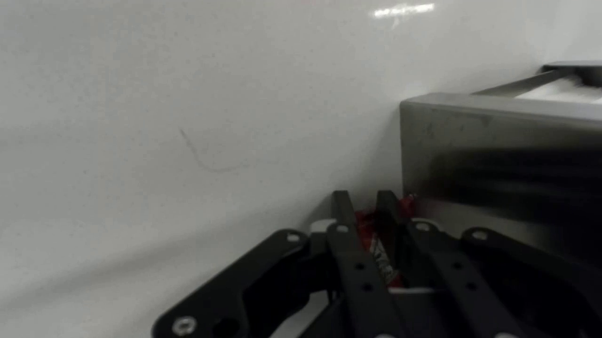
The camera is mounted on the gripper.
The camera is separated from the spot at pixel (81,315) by 13.1 centimeters.
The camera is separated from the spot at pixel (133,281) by 13.6 centimeters.
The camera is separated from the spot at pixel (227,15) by 12.4 centimeters.
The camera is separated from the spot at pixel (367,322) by 7.4 centimeters.
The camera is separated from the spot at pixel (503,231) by 13.8 centimeters.
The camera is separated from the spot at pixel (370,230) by 17.7 centimeters.
